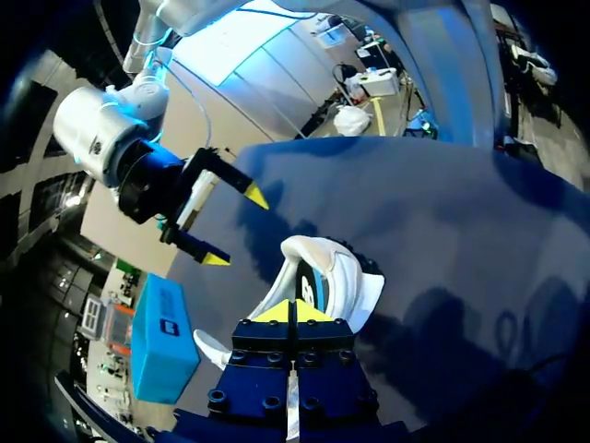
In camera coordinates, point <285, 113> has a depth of 2.06 m.
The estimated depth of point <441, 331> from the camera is 0.14 m.
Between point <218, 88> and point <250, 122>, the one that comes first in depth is point <218, 88>.
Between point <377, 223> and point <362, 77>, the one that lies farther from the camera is point <362, 77>.
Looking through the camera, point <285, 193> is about 0.45 m away.
